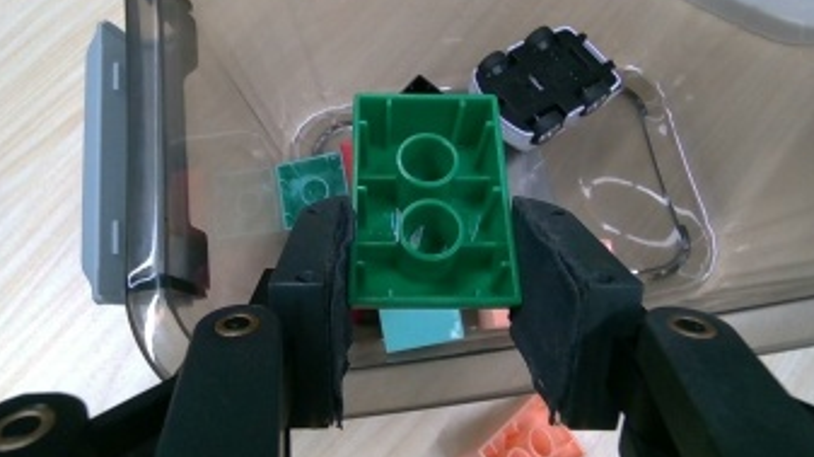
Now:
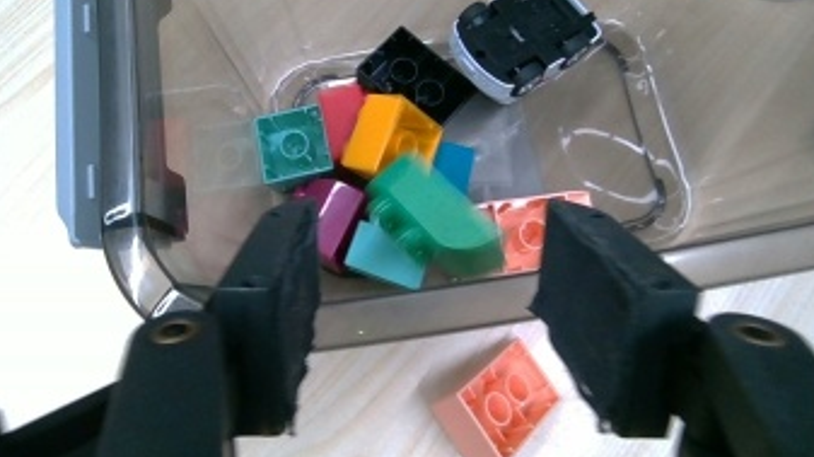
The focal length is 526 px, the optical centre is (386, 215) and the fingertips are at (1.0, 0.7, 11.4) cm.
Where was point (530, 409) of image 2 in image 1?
out of view
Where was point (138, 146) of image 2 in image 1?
[163, 205]
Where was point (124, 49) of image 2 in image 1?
[151, 105]
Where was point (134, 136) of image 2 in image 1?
[158, 196]
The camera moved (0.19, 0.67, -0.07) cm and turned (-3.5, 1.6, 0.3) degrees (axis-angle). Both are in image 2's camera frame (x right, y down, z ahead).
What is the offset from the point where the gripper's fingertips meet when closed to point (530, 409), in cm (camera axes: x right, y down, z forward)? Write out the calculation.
In image 1: out of view, so can't triangulate
Depth by eye ≈ 21.9 cm
Right of the camera = (x - centre x) × depth / focal length = (530 - 386) × 21.9 / 526 = 6.0 cm
Down from the camera = (y - centre y) × depth / focal length = (409 - 215) × 21.9 / 526 = 8.1 cm
From the fingertips = (right, down, depth) - fingertips = (6.0, 8.1, 21.9) - (1.0, 0.7, 11.4) = (5.0, 7.4, 10.5) cm
Is that point where the fingertips would close? no
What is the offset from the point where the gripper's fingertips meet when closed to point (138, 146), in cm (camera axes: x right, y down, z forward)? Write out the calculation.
In image 1: (163, 205)
Lens distortion: small
With the camera's turn undone = (163, 205) rotated by (3.5, -1.6, -0.3) degrees = (145, 174)
Shift in y = 174 - 146 = 28 px
Pixels from centre = 174 - 215 = -41 px
Depth = (focal length × move down - pixels from centre × move ahead) / shift = (526 × 0.67 - (-41) × (-0.07)) / 28 = (352.42 - 2.87) / 28 = 349.55 / 28 = 12.5 cm
Right of the camera = (x - centre x) × depth / focal length = (138 - 386) × 12.5 / 526 = -5.9 cm
Down from the camera = (y - centre y) × depth / focal length = (146 - 215) × 12.5 / 526 = -1.6 cm
From the fingertips = (right, down, depth) - fingertips = (-5.9, -1.6, 12.5) - (1.0, 0.7, 11.4) = (-6.9, -2.3, 1.1) cm
Is that point where the fingertips would close? no
